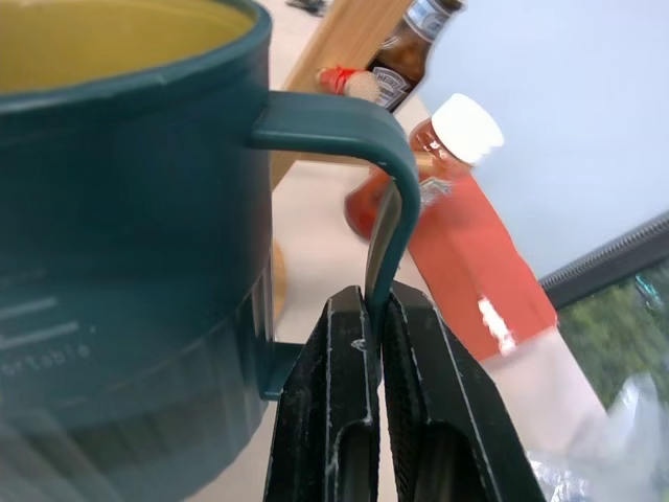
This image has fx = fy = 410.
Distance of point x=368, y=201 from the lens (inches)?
13.0 in
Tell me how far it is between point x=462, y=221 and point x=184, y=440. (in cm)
31.9 cm
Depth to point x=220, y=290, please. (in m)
0.078 m
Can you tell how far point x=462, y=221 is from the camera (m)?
0.368 m
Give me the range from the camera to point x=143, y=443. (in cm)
9.2 cm
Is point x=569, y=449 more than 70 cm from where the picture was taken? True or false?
false
